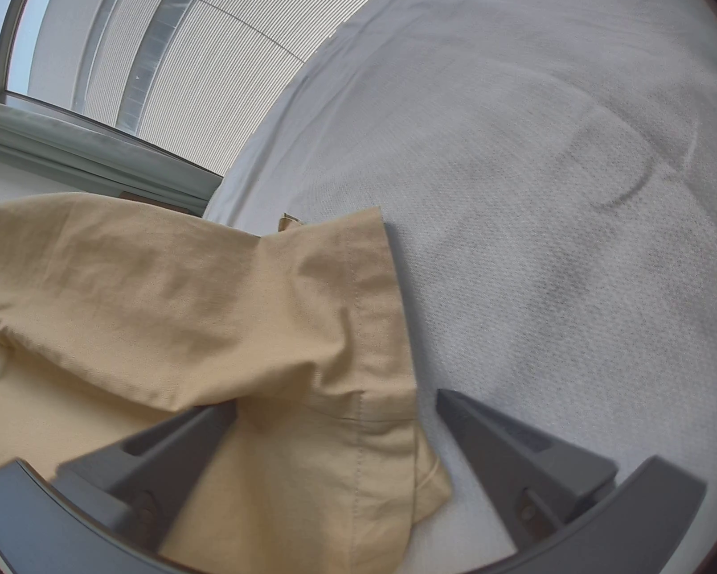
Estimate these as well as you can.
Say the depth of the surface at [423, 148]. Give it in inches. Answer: 4.8 in
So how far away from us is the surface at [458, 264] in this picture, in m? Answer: 0.095 m
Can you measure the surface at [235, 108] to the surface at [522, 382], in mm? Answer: 1223 mm
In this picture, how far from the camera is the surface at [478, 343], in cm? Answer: 8.2 cm
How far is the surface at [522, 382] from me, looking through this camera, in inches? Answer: 2.7 in
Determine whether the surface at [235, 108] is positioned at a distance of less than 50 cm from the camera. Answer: Nope
